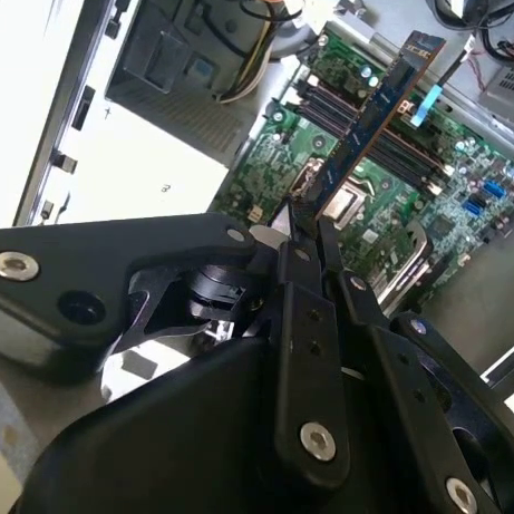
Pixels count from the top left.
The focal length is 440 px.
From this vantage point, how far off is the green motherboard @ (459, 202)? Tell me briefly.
From where the picture was taken, the green motherboard @ (459, 202) is about 16.6 inches away.
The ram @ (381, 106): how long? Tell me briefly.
Tip to tip, the ram @ (381, 106) measures about 2.8 inches.
